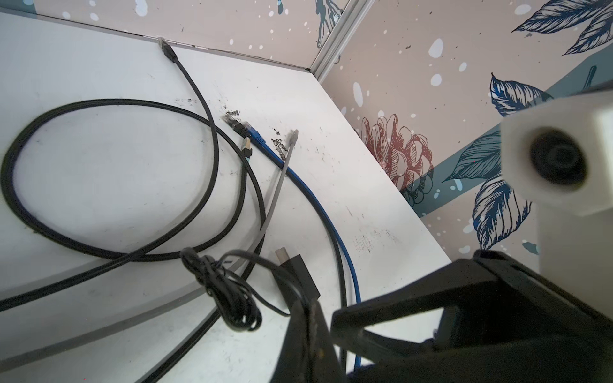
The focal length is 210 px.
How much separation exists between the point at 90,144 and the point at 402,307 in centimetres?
29.6

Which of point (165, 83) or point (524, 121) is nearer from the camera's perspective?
point (524, 121)

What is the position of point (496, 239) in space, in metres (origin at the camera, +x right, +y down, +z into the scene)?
(0.442, 0.114, 0.495)

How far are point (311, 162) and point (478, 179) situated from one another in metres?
0.394

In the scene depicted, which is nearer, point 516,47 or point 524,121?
point 524,121

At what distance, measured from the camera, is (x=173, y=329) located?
0.175m

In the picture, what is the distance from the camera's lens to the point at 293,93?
1.648 ft

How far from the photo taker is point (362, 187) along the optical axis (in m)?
0.453

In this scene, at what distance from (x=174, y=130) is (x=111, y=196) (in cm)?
10.8

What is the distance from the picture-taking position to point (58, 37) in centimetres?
25.4

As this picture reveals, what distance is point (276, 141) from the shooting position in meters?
0.377

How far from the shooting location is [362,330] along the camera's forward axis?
10.4 cm

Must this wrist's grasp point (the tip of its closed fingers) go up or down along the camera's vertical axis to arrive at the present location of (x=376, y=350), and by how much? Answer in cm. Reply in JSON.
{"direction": "down", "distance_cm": 2.4}

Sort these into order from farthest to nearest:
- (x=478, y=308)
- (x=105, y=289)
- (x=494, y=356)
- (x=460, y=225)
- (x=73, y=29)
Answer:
1. (x=460, y=225)
2. (x=73, y=29)
3. (x=105, y=289)
4. (x=478, y=308)
5. (x=494, y=356)

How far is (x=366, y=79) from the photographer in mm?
601

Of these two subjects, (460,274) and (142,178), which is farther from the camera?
(142,178)

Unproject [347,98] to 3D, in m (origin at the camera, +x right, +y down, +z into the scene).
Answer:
(0.128, -0.250, 0.650)

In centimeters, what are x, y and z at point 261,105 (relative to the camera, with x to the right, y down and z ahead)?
(-8.3, -14.5, 40.9)

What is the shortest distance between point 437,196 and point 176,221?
0.579 m

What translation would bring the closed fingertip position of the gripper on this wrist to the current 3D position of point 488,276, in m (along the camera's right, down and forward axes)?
(0.087, -0.012, 0.006)

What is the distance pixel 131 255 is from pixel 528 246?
691 mm

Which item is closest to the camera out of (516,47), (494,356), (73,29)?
(494,356)

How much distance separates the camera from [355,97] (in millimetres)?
635

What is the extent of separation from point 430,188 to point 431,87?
229mm

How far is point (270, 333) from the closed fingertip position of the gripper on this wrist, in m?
0.150

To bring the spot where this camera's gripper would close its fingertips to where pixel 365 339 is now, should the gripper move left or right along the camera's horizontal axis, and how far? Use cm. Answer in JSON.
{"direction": "right", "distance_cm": 3.0}

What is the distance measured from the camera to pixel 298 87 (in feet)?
1.741
